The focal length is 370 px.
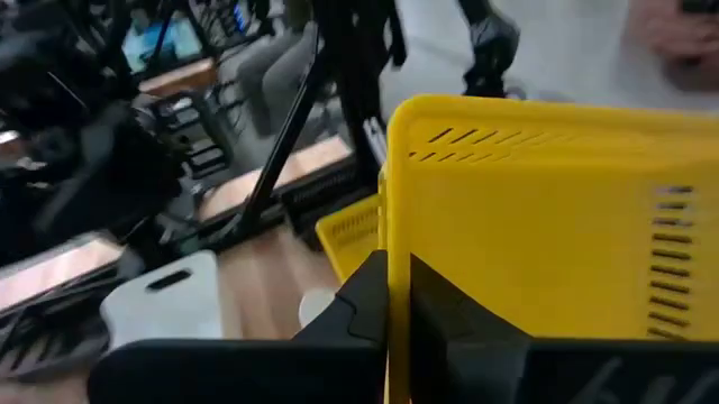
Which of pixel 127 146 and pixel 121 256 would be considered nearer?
pixel 127 146

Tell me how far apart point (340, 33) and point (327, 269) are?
30.9cm

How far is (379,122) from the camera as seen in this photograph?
550mm

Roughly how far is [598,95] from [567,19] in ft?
4.11

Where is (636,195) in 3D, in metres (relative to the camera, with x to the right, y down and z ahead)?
(0.126, -0.004, 0.165)

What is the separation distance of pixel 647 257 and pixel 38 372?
0.66 metres

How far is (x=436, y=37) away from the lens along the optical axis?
3198 mm

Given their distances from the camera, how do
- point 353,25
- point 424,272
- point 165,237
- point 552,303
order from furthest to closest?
point 165,237 → point 353,25 → point 552,303 → point 424,272

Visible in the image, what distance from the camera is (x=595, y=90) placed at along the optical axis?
2296 mm

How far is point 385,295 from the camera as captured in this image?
7.5cm

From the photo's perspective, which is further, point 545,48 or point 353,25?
point 545,48

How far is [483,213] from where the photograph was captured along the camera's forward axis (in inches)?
6.37

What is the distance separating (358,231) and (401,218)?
400 mm

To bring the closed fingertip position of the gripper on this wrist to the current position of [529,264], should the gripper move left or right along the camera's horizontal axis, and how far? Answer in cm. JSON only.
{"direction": "right", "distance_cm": 6.5}

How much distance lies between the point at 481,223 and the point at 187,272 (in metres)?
0.40

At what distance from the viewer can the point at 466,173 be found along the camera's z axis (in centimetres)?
16.0

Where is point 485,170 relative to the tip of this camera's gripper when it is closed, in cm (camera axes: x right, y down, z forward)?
(4.4, -3.5, 5.0)

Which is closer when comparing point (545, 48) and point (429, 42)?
point (545, 48)

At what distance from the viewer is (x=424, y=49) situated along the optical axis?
307.4 cm

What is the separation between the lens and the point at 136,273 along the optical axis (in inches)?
20.86

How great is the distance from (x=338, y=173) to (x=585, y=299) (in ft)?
1.46

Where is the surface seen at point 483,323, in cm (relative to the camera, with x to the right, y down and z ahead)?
(2.1, 2.1, 6.3)

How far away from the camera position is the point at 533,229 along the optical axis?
0.16 m

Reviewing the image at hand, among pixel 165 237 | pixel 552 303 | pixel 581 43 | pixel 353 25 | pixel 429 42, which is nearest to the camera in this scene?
pixel 552 303

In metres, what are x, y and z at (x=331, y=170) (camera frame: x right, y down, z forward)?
(-0.049, -0.058, 0.598)

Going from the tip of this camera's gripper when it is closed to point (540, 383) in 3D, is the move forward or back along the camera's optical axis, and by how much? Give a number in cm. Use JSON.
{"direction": "back", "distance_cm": 7.3}

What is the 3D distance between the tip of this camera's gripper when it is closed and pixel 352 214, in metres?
0.37
